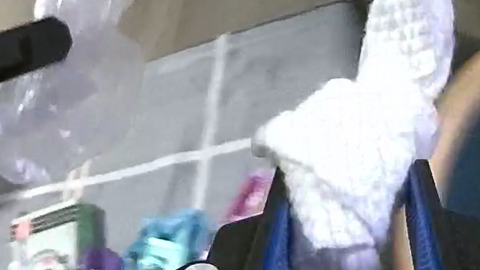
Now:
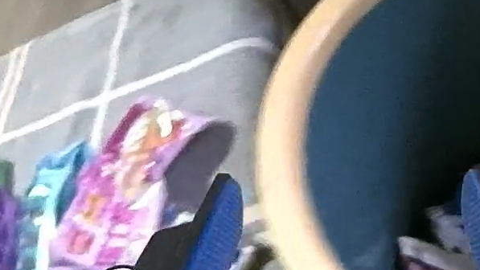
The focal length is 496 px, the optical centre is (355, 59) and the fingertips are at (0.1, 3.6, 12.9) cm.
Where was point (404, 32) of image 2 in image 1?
out of view
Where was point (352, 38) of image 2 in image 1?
[478, 118]
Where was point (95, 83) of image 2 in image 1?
[193, 133]
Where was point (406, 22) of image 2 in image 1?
out of view
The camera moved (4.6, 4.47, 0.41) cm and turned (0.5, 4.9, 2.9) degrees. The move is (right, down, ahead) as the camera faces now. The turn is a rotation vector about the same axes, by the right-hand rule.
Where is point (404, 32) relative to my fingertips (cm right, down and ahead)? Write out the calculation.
In image 1: out of view, so can't triangulate
Estimated depth ≈ 28.8 cm
Right of the camera = (x − centre x) × depth / focal length = (404 − 355) × 28.8 / 496 = 2.8 cm
Down from the camera = (y − centre y) × depth / focal length = (32 − 59) × 28.8 / 496 = -1.6 cm
From the fingertips = (right, down, depth) − fingertips = (2.8, -1.6, 28.8) − (0.1, 3.6, 12.9) = (2.7, -5.2, 15.9) cm
Between the fingers? no
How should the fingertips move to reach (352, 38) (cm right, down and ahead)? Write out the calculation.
In image 1: (478, 118)
Lens distortion: small
Corrected for the turn = (478, 118) rotated by (-0.5, -4.9, -2.9) degrees = (437, 116)
Disparity in x = 437 − 352 = 85 px
Pixels from centre = 437 − 355 = 82 px
Depth = (focal length × move right − pixels from centre × move ahead) / disparity = (496 × 4.6 − 82 × 0.41) / 85 = (2281.6 − 33.62) / 85 = 2247.98 / 85 = 26.4 cm
Right of the camera = (x − centre x) × depth / focal length = (352 − 355) × 26.4 / 496 = -0.2 cm
Down from the camera = (y − centre y) × depth / focal length = (38 − 59) × 26.4 / 496 = -1.1 cm
From the fingertips = (right, down, depth) − fingertips = (-0.2, -1.1, 26.4) − (0.1, 3.6, 12.9) = (-0.3, -4.7, 13.5) cm
Between the fingers? no
